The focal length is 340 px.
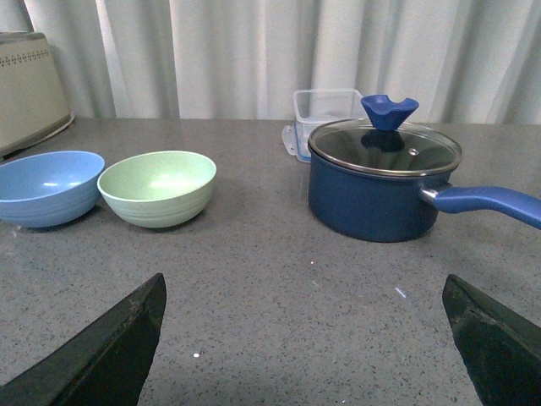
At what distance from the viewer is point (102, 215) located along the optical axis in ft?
1.367

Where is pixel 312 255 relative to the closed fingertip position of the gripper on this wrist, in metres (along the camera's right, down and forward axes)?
(0.035, 0.029, 0.252)

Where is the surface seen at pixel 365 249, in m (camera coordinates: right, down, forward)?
(0.102, 0.045, 0.361)

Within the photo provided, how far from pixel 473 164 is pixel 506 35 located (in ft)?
1.039

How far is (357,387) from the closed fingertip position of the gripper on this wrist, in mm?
174

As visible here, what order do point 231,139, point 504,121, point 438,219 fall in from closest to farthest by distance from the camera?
point 438,219 < point 231,139 < point 504,121

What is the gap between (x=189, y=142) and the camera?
64.3 cm

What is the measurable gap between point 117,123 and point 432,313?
710 mm

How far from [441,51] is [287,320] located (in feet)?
2.140

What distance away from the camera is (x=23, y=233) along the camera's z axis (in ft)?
1.262

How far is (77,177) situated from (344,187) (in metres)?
0.351

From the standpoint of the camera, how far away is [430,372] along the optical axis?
240 millimetres

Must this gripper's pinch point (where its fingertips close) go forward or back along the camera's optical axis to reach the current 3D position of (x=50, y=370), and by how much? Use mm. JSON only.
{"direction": "back", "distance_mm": 38}

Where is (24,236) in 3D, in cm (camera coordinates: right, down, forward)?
(-28.0, 3.3, 38.0)

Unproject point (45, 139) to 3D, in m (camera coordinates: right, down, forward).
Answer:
(-0.438, -0.132, 0.648)

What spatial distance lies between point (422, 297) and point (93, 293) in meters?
0.299

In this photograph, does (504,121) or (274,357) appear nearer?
(274,357)

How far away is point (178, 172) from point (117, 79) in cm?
41.7

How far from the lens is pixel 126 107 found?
0.766m

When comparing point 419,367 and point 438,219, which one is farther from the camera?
point 438,219

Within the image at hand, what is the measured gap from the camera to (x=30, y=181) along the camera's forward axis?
0.428 meters

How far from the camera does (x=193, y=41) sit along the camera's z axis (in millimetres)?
688

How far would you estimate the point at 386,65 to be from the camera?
28.10 inches

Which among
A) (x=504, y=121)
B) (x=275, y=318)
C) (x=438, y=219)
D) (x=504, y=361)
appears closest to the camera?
(x=504, y=361)

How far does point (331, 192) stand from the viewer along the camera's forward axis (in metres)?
0.368

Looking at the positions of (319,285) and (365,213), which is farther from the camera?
(365,213)

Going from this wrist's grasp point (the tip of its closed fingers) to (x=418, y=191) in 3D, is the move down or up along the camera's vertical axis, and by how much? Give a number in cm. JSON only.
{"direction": "up", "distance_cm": 3.8}
